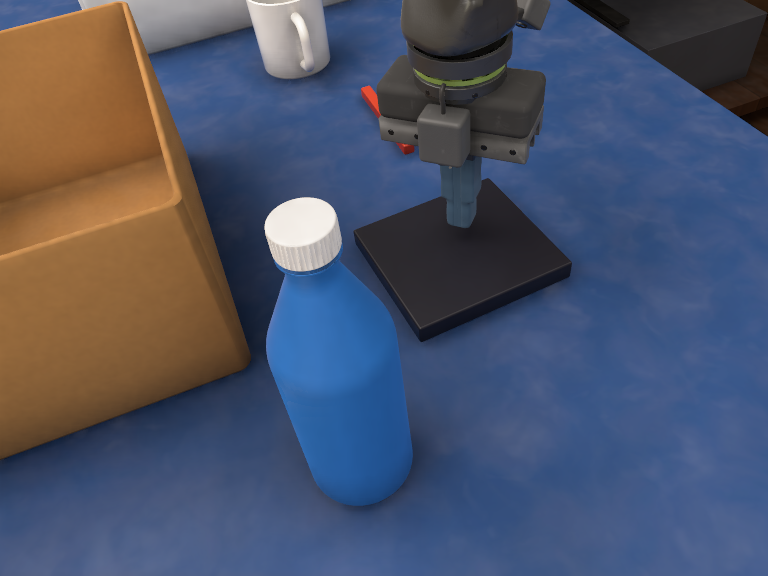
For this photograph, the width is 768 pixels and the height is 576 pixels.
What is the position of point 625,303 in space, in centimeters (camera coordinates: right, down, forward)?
(19.1, 1.2, 51.1)

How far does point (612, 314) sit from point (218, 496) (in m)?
0.32

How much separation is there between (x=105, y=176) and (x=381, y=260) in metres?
0.34

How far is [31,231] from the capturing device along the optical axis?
63.8 cm

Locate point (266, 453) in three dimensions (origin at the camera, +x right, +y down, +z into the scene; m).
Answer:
(-0.082, 0.116, 0.453)

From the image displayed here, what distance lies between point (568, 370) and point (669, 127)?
12.90 inches

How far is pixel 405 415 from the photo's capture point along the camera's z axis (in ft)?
1.27

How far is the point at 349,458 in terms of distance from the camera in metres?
0.37

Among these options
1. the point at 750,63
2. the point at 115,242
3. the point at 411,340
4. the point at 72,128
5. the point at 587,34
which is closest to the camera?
the point at 115,242

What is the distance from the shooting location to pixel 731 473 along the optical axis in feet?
1.35

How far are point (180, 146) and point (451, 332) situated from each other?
0.31 m

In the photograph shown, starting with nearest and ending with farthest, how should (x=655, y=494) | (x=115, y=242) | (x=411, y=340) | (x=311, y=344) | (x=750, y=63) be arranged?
(x=311, y=344) < (x=115, y=242) < (x=655, y=494) < (x=411, y=340) < (x=750, y=63)

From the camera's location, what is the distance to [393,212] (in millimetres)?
611

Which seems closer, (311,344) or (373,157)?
(311,344)

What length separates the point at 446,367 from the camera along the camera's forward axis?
0.49 m

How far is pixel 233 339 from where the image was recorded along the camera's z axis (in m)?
0.47

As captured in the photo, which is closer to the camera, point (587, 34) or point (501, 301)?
point (501, 301)

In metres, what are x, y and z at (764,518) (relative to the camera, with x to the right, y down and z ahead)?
(0.230, 0.139, 0.391)

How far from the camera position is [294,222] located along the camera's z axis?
280 millimetres

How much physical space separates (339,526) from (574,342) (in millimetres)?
220

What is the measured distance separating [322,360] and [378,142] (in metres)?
0.42

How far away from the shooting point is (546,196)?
0.60m

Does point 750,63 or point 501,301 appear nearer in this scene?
point 501,301
